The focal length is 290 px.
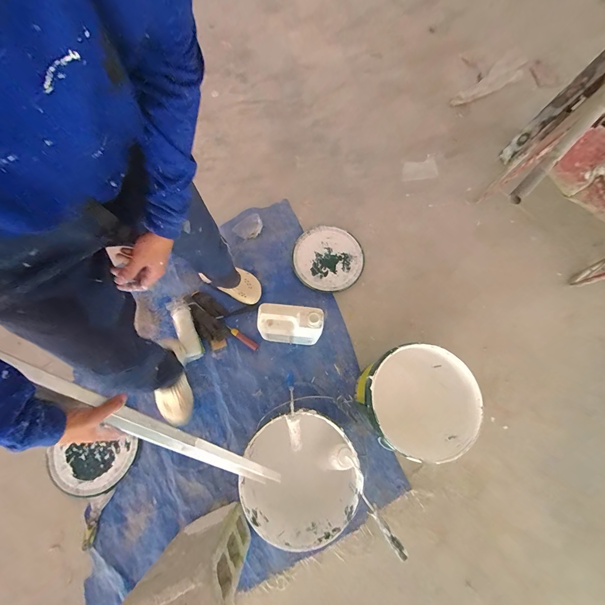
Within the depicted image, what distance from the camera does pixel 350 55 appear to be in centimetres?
148.5

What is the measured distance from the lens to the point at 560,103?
1.010 metres

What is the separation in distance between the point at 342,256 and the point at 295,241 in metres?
0.208

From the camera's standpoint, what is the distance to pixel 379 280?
120.7cm

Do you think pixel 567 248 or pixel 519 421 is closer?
pixel 519 421

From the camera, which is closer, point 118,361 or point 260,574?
point 118,361

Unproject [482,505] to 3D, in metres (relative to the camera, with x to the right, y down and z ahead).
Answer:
(0.619, 0.697, 0.994)

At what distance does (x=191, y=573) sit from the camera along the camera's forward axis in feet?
1.990

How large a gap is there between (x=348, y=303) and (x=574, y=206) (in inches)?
42.40

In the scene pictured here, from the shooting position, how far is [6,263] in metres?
0.397

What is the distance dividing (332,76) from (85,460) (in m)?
1.925

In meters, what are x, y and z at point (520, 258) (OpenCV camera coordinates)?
(0.951, -0.193, 1.260)

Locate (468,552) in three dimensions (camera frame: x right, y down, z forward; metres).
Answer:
(0.550, 0.826, 0.955)

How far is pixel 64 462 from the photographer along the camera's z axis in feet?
3.133

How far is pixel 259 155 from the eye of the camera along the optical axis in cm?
134.4

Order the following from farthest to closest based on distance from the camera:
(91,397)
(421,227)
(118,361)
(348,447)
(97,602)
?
(421,227), (97,602), (348,447), (118,361), (91,397)

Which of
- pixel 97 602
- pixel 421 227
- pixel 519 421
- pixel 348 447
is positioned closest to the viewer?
pixel 348 447

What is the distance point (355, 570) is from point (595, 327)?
132.4cm

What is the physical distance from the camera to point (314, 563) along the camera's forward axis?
913mm

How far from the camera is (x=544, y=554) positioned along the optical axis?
95.5cm

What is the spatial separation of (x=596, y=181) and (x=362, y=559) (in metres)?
1.425

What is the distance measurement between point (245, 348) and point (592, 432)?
1307 millimetres

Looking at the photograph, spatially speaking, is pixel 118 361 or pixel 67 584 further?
pixel 67 584
